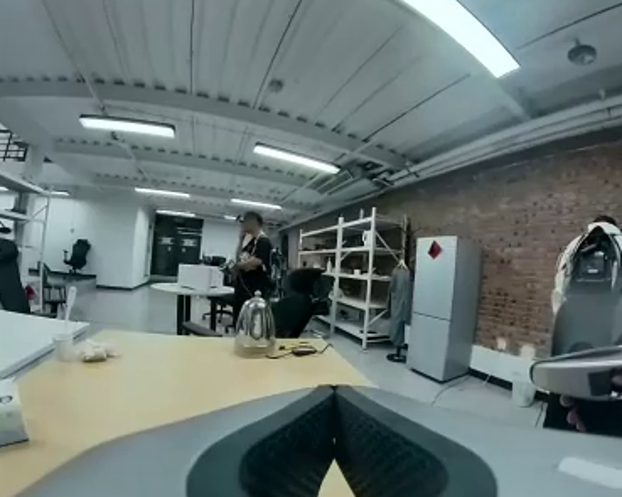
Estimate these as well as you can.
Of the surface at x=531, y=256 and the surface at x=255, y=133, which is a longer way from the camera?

surface at x=255, y=133

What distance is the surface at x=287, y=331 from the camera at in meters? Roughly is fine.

1.3

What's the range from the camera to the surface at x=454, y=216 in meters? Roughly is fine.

2.9

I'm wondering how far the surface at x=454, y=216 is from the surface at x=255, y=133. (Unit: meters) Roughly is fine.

2.8

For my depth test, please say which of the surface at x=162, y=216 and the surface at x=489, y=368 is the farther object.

surface at x=162, y=216

